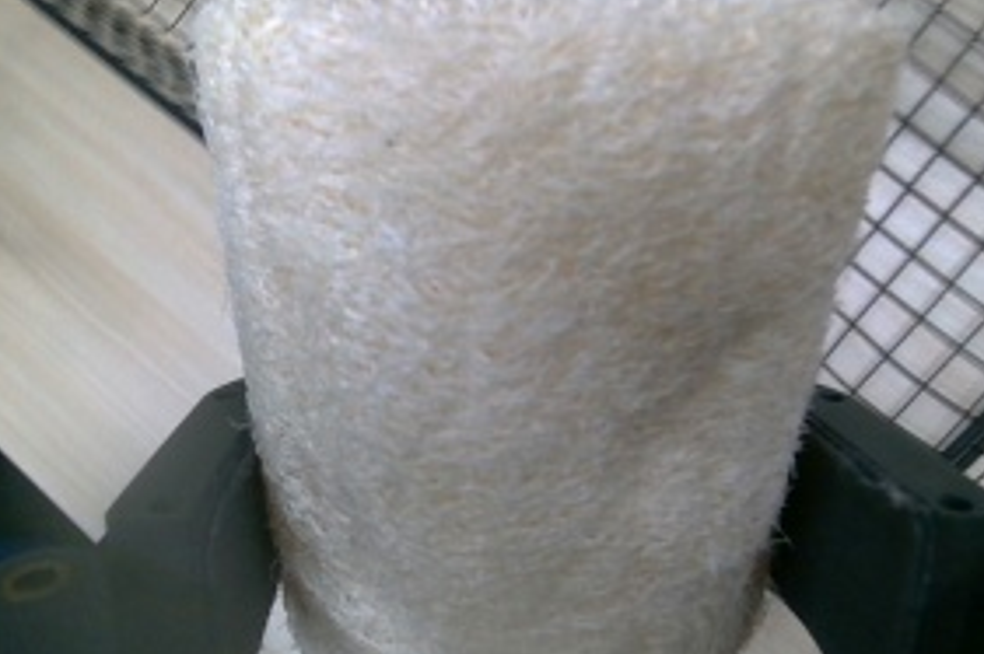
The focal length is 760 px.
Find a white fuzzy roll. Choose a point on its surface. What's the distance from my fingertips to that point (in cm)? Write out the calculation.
Where the fingertips would meet: pixel (510, 421), depth ~ 11.2 cm
White fuzzy roll: pixel (548, 173), depth ~ 5.1 cm
Ahead = object depth - fingertip depth = 5.1 - 11.2 = -6.1 cm
Right of the fingertips ~ -0.2 cm
Down from the fingertips ~ -2.0 cm
Straight-line distance = sqrt(ahead**2 + right**2 + down**2) = sqrt((-6.1)**2 + (-0.2)**2 + (-2.0)**2) = 6.4 cm
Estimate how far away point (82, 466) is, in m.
0.332
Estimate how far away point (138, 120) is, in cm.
30.4
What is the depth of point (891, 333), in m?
0.219
